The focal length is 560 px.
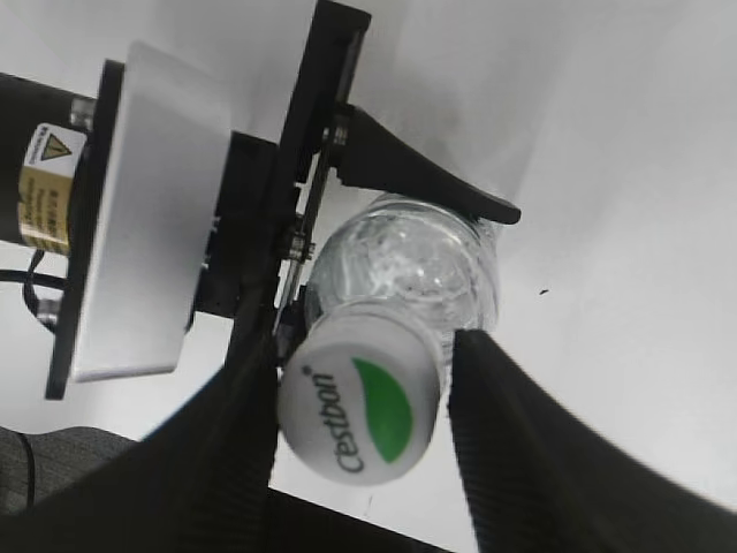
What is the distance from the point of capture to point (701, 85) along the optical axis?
236 mm

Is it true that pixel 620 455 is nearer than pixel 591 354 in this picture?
Yes

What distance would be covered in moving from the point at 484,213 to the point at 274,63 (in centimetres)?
14.0

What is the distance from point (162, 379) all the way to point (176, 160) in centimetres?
26.5

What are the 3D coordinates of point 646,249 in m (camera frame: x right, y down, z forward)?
(0.125, -0.003, 0.259)

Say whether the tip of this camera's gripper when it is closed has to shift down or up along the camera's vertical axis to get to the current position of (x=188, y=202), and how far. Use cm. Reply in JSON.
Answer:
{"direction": "up", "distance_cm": 3.7}

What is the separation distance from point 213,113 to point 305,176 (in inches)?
2.74

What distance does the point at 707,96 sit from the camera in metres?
0.237

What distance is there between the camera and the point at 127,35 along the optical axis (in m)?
0.289

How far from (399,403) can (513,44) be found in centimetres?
19.5

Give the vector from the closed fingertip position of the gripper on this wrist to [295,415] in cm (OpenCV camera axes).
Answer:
(-1.4, 0.6, -0.9)

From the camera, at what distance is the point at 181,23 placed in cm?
28.1

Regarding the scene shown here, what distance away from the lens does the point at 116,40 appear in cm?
29.1

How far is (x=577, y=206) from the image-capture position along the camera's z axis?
0.261m

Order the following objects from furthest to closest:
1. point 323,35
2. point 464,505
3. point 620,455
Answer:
point 464,505
point 323,35
point 620,455

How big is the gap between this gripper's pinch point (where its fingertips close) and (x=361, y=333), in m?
0.017

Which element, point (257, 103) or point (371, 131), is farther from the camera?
point (257, 103)

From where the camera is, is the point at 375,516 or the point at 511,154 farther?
the point at 375,516

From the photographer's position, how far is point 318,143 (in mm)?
186

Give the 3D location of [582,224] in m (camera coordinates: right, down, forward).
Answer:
(0.097, -0.015, 0.263)

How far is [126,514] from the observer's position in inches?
2.43

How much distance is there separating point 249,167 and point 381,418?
95 mm

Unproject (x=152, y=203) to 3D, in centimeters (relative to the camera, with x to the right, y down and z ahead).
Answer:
(-4.5, -1.1, 11.6)

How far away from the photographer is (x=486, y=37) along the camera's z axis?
250mm

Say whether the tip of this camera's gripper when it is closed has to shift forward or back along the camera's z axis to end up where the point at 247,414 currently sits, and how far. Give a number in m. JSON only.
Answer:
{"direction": "back", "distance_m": 0.028}

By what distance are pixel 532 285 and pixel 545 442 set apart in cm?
20.6

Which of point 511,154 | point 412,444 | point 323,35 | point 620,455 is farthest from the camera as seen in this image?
point 511,154
